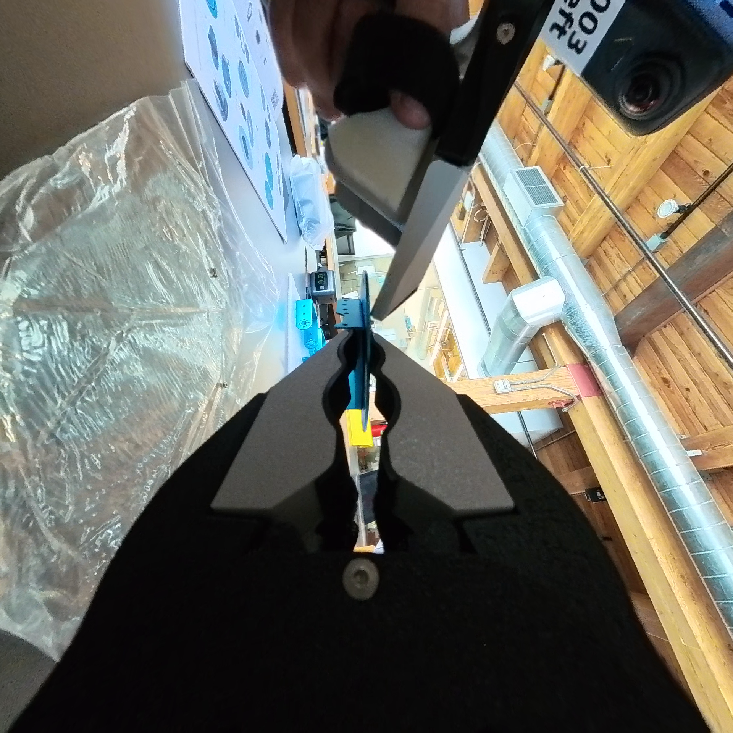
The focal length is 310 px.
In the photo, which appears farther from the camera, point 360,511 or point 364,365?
point 360,511

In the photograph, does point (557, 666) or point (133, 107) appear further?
point (133, 107)

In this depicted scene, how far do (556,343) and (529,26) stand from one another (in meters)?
3.41

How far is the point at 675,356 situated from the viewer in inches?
100.17

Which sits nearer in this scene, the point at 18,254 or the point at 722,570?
the point at 18,254

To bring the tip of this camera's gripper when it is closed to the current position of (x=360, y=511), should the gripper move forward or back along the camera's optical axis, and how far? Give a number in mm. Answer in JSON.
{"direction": "forward", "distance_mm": 1565}

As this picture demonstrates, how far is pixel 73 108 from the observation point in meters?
0.12

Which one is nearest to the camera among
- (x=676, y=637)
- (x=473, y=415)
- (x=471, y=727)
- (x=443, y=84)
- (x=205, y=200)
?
(x=471, y=727)

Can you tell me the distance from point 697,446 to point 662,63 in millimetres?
3103

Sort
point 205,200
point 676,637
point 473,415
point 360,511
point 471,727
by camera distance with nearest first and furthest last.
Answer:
1. point 471,727
2. point 473,415
3. point 205,200
4. point 360,511
5. point 676,637

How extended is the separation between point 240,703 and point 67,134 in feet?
0.60

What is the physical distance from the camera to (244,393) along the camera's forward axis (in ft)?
0.83

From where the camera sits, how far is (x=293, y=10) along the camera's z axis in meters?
0.13

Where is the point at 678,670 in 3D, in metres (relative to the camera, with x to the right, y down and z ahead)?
(2.910, 2.832, 2.868)

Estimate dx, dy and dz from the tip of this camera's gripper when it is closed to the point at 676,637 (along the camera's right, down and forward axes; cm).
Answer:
(211.4, 186.5, 194.5)

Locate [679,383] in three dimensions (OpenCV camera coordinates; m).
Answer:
(2.583, 0.137, 2.536)

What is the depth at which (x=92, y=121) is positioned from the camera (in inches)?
5.17

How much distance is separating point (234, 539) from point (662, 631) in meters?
4.22

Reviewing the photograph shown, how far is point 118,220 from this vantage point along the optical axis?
139 millimetres

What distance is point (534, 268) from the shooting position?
3473 mm

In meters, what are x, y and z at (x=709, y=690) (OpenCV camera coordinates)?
(2.138, 2.023, 1.919)

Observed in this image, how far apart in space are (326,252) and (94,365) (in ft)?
6.22

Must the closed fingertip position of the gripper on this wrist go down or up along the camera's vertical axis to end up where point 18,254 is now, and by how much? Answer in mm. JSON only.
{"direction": "up", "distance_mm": 19}

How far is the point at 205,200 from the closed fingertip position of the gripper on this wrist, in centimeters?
17.7

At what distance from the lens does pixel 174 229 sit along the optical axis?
0.18 m

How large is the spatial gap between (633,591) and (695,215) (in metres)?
3.64

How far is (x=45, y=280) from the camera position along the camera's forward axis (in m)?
0.10
